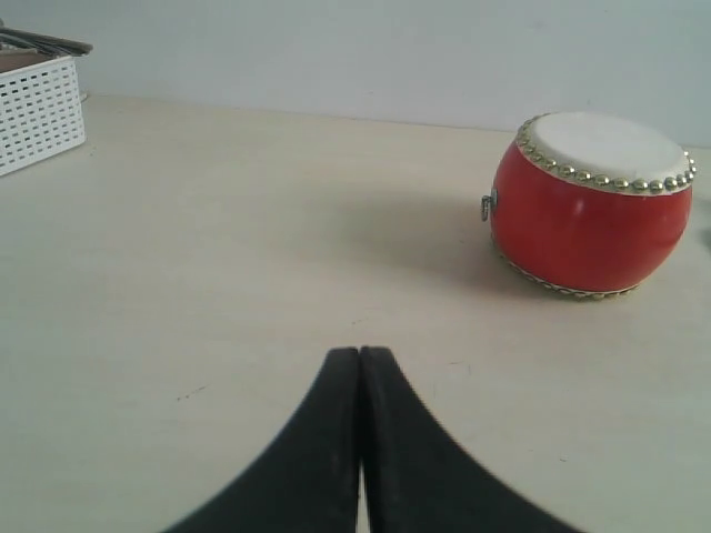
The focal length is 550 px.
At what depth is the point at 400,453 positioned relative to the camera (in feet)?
0.250

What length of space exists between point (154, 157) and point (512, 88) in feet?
1.329

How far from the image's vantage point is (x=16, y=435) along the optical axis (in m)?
0.294

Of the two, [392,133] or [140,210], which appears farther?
[392,133]

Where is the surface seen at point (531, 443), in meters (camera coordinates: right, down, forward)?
(0.100, 0.113, 0.310)

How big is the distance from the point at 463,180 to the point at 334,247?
0.181 meters

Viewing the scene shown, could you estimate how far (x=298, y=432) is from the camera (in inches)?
3.24

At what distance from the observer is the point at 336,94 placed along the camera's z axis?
2.169 feet

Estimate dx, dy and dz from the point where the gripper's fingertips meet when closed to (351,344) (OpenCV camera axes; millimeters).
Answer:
(-3, 36, 242)

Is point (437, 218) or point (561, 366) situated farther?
point (437, 218)

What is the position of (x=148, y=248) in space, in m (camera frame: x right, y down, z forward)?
(-0.162, 0.005, 0.433)

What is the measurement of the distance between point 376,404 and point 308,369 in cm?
25.9

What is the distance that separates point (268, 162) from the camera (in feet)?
1.851

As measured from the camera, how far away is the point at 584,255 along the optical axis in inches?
15.02

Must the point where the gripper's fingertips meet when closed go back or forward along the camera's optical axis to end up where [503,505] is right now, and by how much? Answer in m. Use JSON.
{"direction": "back", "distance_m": 0.056}

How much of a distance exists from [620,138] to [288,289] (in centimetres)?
26.7

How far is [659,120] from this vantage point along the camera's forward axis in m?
0.646

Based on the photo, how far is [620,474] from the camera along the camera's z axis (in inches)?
11.71

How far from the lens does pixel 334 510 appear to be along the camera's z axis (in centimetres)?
6.2

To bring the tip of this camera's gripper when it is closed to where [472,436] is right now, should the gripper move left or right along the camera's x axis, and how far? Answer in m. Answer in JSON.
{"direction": "right", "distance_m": 0.066}

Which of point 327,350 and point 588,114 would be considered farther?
point 588,114

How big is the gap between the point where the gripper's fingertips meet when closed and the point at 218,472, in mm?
199

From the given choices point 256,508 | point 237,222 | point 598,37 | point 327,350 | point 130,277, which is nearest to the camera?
point 256,508

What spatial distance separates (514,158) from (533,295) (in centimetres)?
10.5

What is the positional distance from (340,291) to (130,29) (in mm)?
440

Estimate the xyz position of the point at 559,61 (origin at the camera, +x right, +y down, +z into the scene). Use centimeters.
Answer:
(23.0, -20.1, 61.7)

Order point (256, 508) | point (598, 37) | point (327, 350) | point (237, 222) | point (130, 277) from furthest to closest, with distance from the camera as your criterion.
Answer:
point (598, 37)
point (237, 222)
point (130, 277)
point (327, 350)
point (256, 508)
